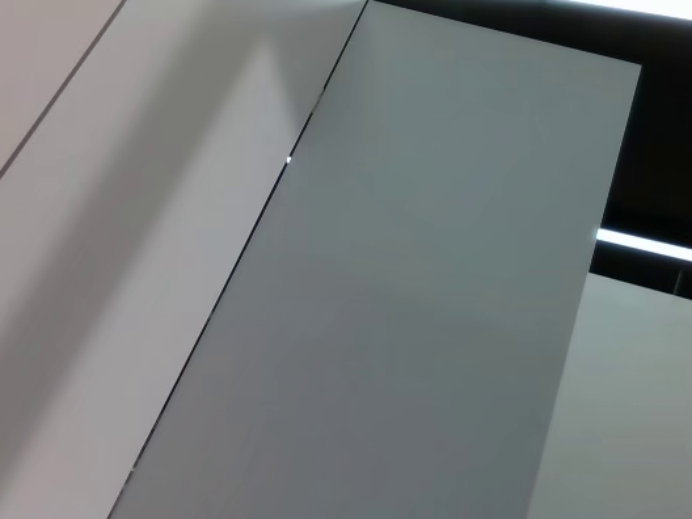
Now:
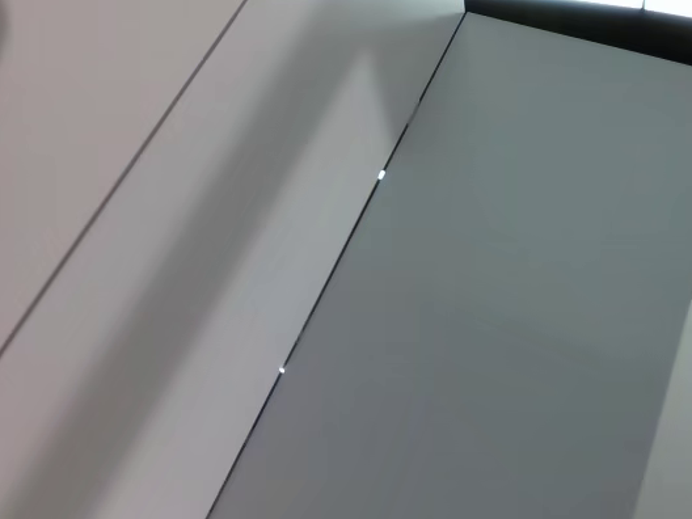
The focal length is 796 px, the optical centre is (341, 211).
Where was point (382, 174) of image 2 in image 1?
[288, 160]
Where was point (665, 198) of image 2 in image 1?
[561, 181]
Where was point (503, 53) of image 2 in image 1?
[405, 40]
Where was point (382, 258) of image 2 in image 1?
[289, 249]
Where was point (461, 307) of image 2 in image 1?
[370, 294]
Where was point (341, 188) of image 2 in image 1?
[245, 179]
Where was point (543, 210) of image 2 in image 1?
[447, 195]
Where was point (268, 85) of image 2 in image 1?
[162, 75]
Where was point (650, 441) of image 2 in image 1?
[552, 416]
